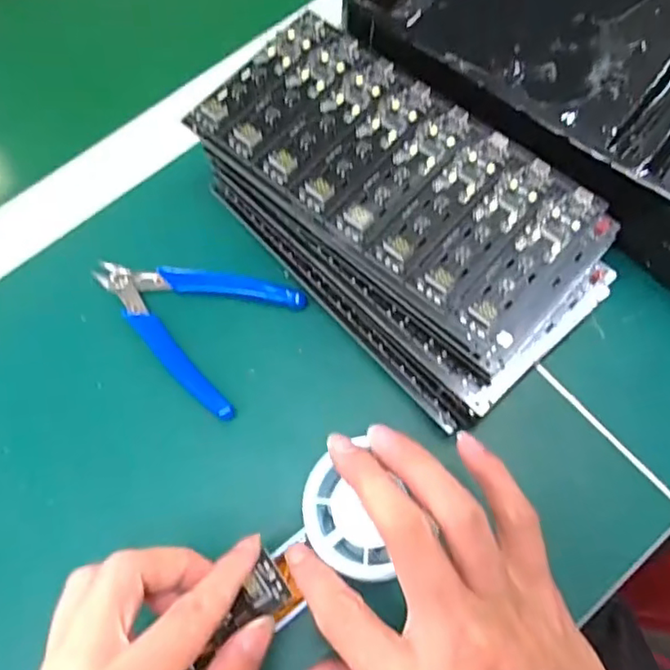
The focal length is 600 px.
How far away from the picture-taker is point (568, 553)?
30.2 cm

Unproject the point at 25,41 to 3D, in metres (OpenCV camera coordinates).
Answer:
(-0.248, -0.236, 0.484)

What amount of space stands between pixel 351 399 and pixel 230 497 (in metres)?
0.082

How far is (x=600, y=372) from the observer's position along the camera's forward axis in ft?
1.090

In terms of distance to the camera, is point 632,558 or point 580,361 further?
point 580,361

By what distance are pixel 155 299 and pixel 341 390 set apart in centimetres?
11.9

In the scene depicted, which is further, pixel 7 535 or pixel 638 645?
pixel 638 645

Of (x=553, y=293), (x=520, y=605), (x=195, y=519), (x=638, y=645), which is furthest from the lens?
(x=638, y=645)

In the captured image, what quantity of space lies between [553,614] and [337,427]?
143 millimetres

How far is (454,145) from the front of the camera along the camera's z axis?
0.306m

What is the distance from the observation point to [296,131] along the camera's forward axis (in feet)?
1.020

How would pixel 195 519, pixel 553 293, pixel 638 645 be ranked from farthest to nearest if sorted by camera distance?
1. pixel 638 645
2. pixel 195 519
3. pixel 553 293

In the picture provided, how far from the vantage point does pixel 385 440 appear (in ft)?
0.791

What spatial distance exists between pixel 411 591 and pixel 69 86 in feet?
1.601

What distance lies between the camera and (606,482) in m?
0.309

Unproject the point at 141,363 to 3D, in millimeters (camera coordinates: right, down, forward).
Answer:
(-108, 16, 337)

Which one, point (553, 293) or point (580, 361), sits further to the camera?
point (580, 361)

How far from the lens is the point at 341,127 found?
0.312 metres

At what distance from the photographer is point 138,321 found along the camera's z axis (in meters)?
0.341

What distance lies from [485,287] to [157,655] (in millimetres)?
198

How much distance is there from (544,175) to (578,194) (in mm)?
19

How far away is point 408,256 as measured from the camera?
28.4 cm

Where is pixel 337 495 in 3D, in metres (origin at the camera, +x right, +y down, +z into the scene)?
(0.001, 0.068, 0.256)
